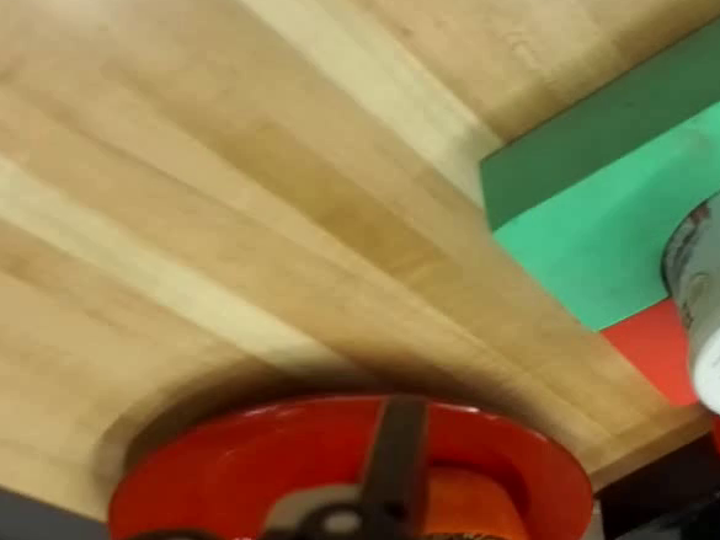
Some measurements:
### I need to know: is point <331, 359> over 200 mm from the camera? Return a boolean.
true

### Estimate the distance between the camera and point <579, 250>. [mm] Leave out the unit.
314

### Camera-to-point <675, 218> range, in mm? Leave out the unit.
304

### Give me the direct distance from point <453, 529> to point <20, 292>. [mm] Leave out the unit.
224

### What's the z-distance of point <372, 270> from the camera, in mm? Leave out the unit.
379

